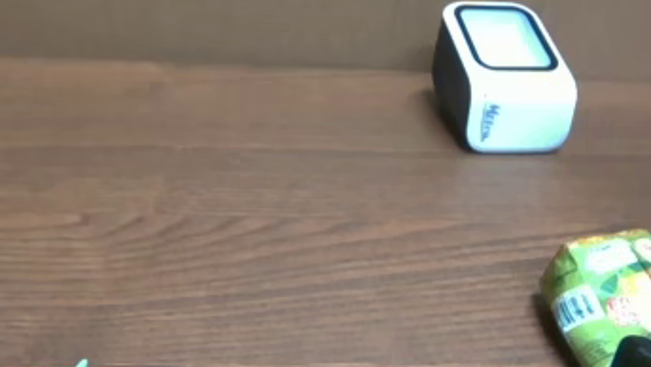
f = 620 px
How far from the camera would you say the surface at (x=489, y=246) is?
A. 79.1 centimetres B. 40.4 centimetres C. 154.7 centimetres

B. 40.4 centimetres

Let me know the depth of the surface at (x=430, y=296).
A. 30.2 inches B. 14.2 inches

B. 14.2 inches

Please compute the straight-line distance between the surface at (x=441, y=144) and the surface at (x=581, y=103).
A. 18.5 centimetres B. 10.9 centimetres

A. 18.5 centimetres

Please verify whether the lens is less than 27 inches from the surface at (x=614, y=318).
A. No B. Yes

B. Yes

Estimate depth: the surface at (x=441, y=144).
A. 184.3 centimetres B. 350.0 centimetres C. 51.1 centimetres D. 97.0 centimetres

C. 51.1 centimetres

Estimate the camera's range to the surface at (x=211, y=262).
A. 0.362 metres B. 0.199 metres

A. 0.362 metres

